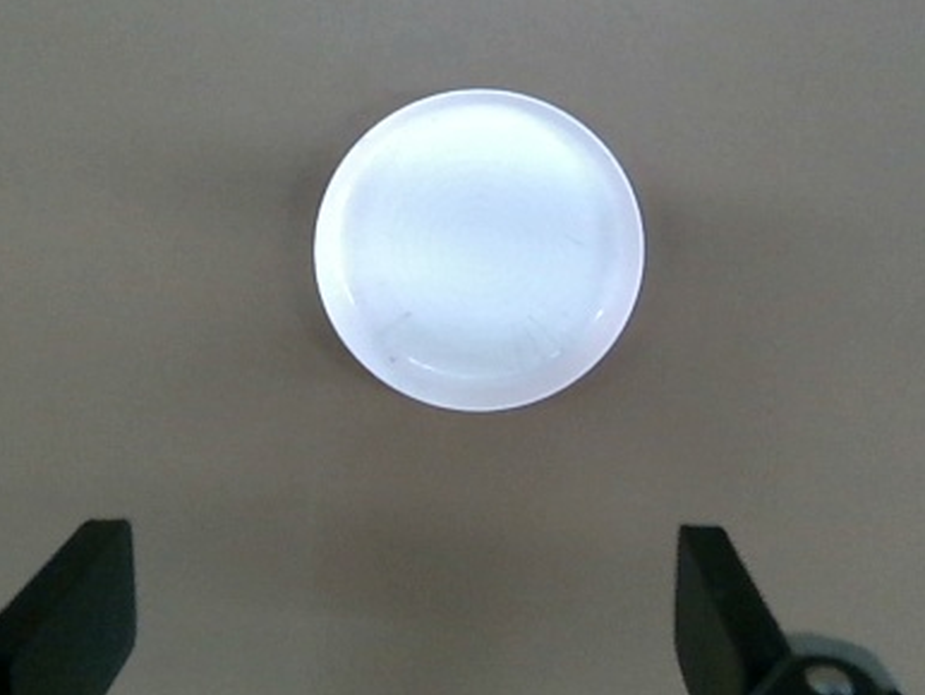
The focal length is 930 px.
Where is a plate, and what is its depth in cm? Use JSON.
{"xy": [478, 228], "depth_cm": 52.6}
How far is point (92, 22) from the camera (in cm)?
51.4
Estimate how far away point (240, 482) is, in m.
0.561
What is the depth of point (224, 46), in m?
0.517
